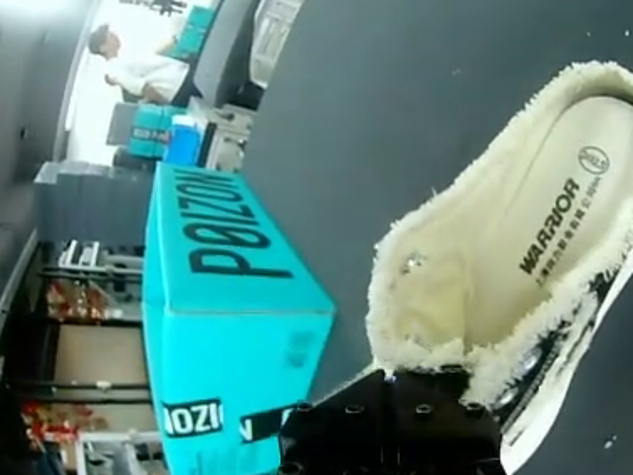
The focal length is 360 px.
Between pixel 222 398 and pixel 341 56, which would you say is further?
pixel 341 56

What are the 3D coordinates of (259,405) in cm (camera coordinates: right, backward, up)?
(-6.5, -33.7, -17.1)

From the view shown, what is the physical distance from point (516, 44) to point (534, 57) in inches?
0.82

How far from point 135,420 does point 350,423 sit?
3.042 meters

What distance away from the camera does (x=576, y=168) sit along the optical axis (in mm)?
117

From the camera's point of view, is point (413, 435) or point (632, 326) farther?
point (632, 326)

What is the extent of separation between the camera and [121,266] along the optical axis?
3.429 meters

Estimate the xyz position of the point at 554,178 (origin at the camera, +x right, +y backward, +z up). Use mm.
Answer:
(100, -125, 26)

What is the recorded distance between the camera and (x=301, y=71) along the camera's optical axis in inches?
18.68

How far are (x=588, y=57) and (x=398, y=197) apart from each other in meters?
0.175

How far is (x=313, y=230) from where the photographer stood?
14.96 inches

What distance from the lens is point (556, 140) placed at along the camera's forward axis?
126mm

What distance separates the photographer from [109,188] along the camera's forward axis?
1.508m

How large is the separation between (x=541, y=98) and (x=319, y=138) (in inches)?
11.38

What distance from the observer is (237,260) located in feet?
1.136

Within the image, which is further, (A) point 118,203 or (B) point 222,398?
(A) point 118,203

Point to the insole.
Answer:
(563, 195)

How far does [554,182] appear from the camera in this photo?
12.5cm
